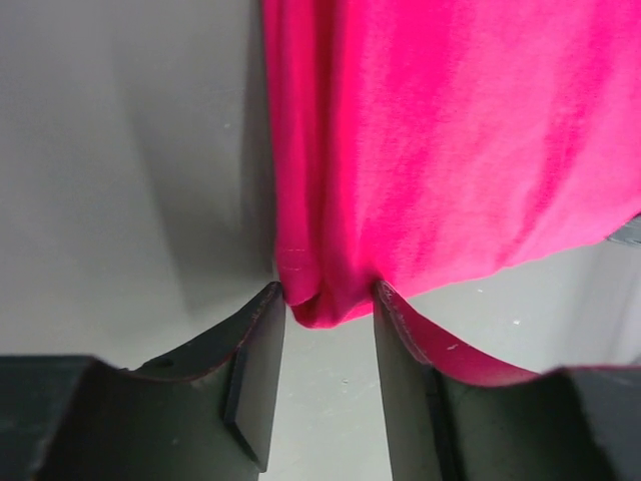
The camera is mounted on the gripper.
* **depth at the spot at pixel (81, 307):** 12 cm
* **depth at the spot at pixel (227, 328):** 10 cm
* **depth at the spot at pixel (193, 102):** 12 cm
